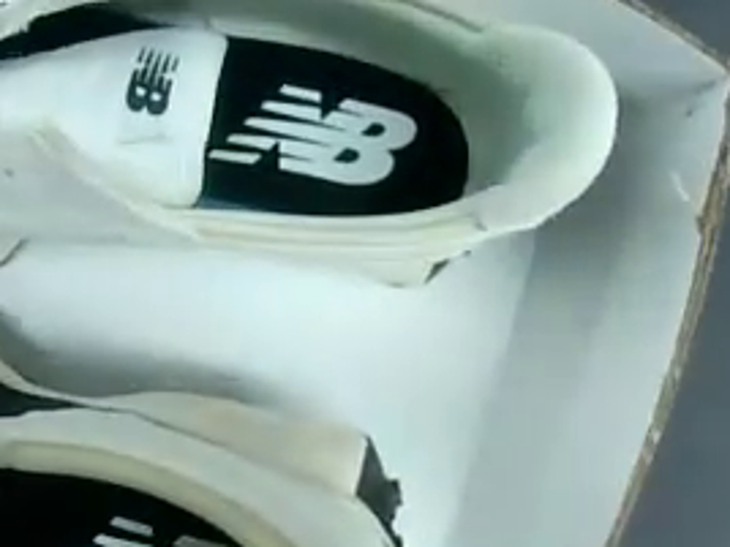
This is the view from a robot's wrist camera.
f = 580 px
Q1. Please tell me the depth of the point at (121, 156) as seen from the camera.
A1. Approx. 0.126 m.

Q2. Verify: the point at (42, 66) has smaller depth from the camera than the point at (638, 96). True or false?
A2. True.

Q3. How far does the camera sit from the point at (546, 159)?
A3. Approx. 0.127 m.

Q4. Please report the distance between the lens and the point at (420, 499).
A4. Approx. 0.231 m.

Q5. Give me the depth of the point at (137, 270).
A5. Approx. 0.210 m.

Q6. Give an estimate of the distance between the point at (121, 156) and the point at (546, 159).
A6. Approx. 0.097 m.

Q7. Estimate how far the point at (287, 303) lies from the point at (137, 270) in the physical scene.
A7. Approx. 0.060 m.

